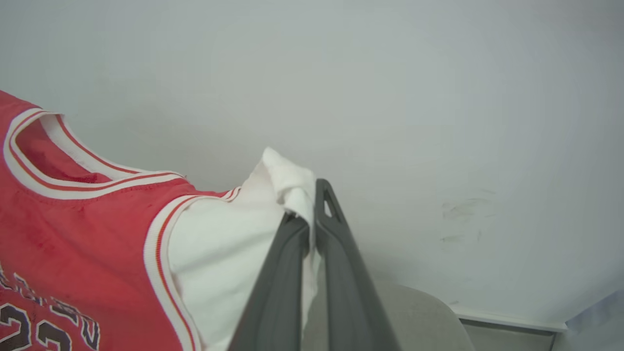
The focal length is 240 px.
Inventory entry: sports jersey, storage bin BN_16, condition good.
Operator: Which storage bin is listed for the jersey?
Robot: BN_16
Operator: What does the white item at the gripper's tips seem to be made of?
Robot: Fabric
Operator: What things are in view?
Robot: Jersey, white cloth, gripper, wall, rounded grey object
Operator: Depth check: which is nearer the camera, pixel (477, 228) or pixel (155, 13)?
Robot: Pixel (155, 13).
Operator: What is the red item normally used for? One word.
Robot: Wearing
